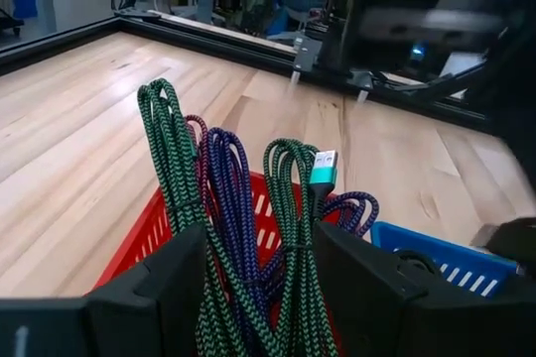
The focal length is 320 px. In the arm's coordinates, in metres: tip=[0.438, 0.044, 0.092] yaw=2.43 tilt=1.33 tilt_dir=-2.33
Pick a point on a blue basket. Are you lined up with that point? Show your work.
Blue basket: at (475, 271)
Going straight down, the gripper lands at: (242, 297)
Offset right in the picture ≈ 0.138 m
Offset up in the picture ≈ 0.041 m
Picture right, in the arm's axes = (cos(yaw), sin(yaw)) = (cos(2.43), sin(2.43)) = (-0.757, 0.653)
Picture up, in the arm's axes = (-sin(yaw), cos(yaw)) = (-0.653, -0.757)
Move = offset right × picture right + offset up × picture up = 0.138 × (-0.757, 0.653) + 0.041 × (-0.653, -0.757) = (-0.131, 0.059) m
New position = tip + move = (0.438, 0.044) + (-0.131, 0.059) = (0.307, 0.103) m
Distance to move = √((-0.131)² + 0.059²) = 0.144 m
Lined up (within 0.02 m)? 0.144 ≥ 0.02, so no
